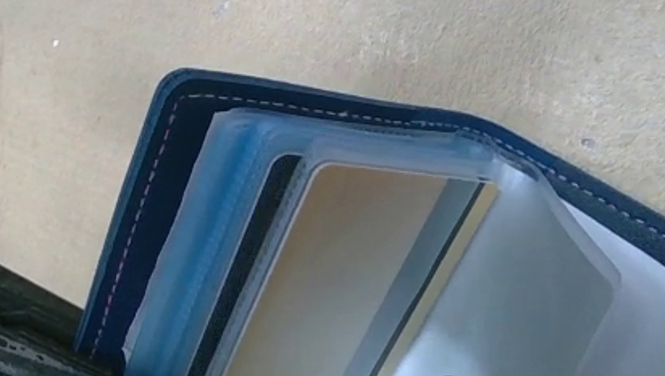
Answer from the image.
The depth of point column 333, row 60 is 7.6 inches.
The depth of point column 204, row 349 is 5.5 inches.
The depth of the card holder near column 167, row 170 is 4.8 inches.
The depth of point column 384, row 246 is 5.7 inches.
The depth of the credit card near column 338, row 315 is 6.0 inches.
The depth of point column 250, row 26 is 8.3 inches.
